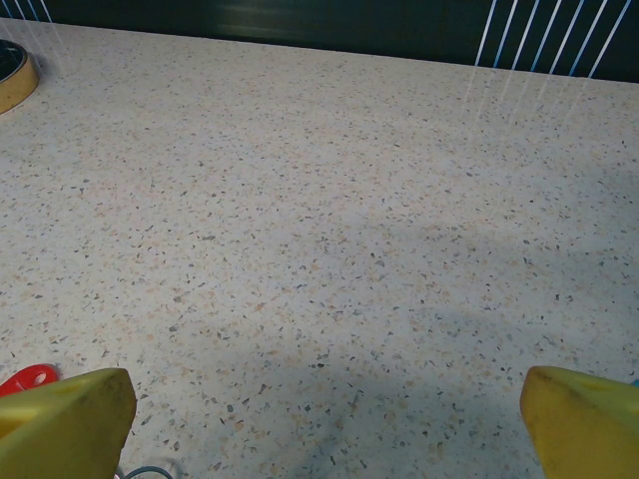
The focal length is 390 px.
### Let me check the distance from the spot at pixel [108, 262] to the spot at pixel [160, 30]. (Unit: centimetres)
Approximately 35.8 cm.

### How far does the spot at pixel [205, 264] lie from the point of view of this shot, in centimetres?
Around 21.8 cm.

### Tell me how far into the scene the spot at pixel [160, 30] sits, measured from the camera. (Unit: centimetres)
Roughly 45.5 cm.

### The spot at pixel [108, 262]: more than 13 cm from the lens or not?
yes

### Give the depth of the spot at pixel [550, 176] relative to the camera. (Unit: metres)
Roughly 0.275 m.

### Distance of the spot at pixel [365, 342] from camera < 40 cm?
yes

